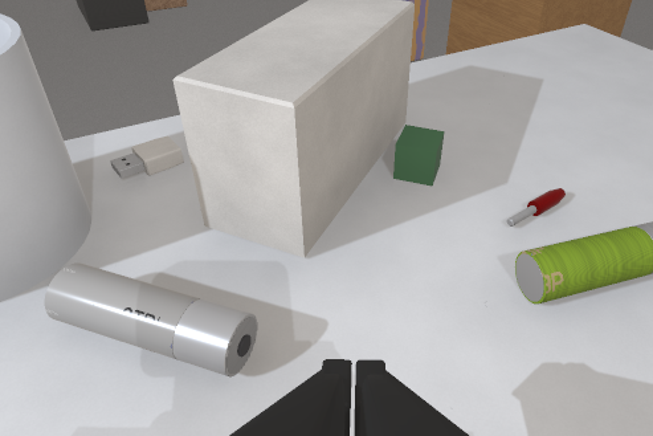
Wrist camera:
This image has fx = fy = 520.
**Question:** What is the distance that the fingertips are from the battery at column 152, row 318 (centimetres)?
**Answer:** 8.3

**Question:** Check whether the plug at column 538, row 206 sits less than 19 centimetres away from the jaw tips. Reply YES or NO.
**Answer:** YES

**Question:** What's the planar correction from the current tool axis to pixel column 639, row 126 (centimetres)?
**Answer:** right: 17.6 / up: 4.6

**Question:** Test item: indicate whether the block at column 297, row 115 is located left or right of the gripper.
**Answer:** left

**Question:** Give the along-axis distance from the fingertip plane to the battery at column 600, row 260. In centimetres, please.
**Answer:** 7.8

